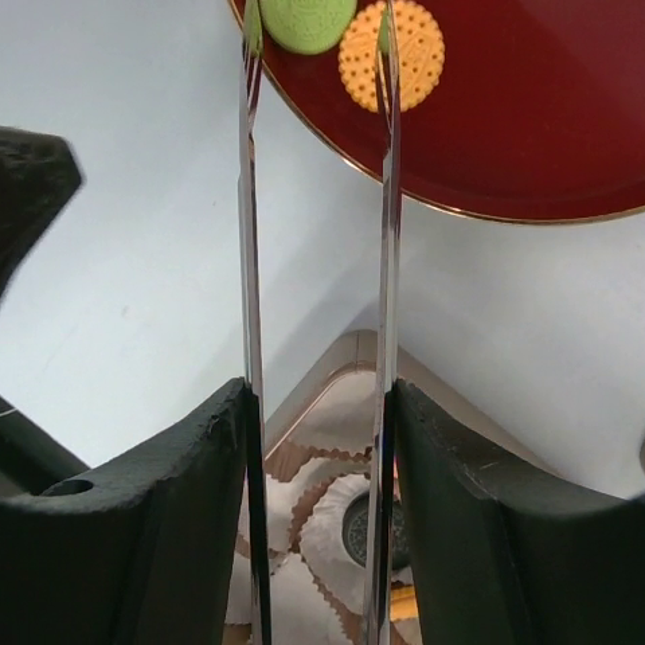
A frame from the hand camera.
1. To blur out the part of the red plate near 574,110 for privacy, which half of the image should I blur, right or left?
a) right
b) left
a
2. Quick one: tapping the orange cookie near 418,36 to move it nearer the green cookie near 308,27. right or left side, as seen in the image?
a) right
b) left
a
